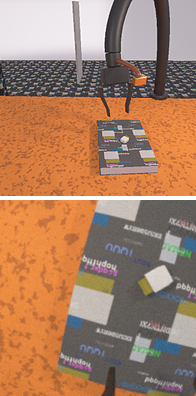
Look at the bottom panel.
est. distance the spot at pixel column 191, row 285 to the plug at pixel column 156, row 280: 39 millimeters
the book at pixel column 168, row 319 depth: 190 millimeters
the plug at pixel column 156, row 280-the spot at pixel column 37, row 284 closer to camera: the plug at pixel column 156, row 280
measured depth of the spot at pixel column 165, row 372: 199 millimeters
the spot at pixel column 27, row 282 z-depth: 237 millimeters
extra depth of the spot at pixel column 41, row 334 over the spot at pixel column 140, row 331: 47 millimeters
